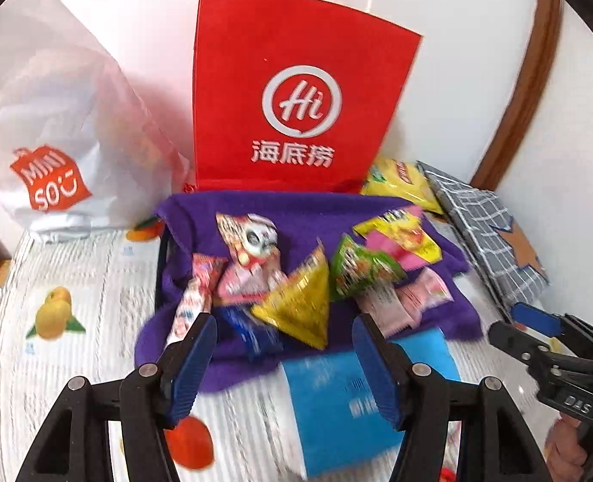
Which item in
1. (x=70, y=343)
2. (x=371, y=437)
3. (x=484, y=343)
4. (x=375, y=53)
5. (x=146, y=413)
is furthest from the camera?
(x=484, y=343)

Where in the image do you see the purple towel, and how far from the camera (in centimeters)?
(199, 219), 29.4 centimeters

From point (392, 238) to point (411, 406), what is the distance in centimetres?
24.8

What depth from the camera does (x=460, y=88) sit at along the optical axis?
39.0 cm

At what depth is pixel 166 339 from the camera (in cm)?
17.8

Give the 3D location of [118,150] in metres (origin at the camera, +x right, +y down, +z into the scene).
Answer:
(-0.170, -0.090, 0.200)

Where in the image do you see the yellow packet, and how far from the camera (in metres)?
[300,302], 0.218 metres

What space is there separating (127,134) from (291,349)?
0.259 m

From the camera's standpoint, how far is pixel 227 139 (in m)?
0.262

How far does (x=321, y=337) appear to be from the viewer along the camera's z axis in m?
0.218

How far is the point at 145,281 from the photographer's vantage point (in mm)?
240

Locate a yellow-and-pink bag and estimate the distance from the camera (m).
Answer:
(402, 234), 0.290 m

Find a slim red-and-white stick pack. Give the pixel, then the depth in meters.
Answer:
(193,300), 0.206 meters

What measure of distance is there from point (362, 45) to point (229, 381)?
32.7 centimetres

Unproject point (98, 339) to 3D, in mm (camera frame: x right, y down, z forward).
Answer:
(-187, 92, 184)

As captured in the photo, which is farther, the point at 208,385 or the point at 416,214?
the point at 416,214

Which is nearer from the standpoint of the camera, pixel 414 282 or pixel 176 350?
pixel 176 350

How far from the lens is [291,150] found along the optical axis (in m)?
0.290

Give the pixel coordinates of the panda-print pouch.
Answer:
(253, 244)

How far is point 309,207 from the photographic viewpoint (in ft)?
1.113

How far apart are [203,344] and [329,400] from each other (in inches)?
4.15

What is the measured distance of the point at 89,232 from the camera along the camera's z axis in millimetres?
253
